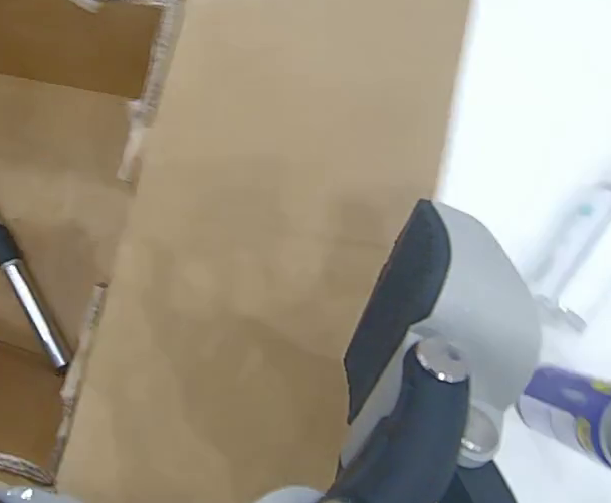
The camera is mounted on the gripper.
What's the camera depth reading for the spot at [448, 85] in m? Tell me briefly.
Close to 0.198 m.
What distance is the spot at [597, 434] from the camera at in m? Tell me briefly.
Close to 0.287 m.
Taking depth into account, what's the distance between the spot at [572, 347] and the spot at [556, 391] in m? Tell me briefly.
About 0.062 m.
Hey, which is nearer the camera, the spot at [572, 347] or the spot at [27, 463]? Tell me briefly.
the spot at [27, 463]
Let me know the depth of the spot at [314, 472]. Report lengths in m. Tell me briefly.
The depth is 0.198 m.
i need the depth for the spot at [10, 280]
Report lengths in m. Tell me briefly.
Approximately 0.334 m.
